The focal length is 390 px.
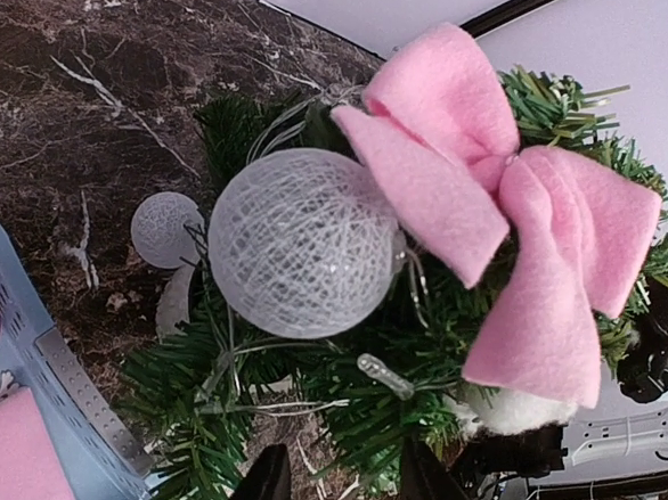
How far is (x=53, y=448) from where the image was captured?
165mm

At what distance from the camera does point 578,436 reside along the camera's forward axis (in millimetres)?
445

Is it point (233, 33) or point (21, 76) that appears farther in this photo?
point (233, 33)

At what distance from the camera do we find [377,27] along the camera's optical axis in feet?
2.140

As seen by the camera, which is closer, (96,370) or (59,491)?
(59,491)

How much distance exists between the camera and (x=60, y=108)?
0.765 feet

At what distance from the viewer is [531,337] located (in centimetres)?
8.0

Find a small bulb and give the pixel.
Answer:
(387, 377)

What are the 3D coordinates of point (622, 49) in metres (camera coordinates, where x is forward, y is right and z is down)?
(0.524, 0.539, -0.377)

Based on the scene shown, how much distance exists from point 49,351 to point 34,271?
0.331ft

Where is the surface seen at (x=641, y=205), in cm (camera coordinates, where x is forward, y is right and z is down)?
(9.3, 9.4, -1.4)

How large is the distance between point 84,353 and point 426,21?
767 millimetres

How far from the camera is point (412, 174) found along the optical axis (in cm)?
8.2

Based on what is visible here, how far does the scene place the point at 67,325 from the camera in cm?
20.7

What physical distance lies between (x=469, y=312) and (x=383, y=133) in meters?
0.056

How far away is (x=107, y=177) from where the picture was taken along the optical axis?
0.255 meters

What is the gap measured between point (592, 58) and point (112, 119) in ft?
2.540

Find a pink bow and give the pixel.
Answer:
(494, 206)

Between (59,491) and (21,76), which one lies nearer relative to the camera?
(59,491)
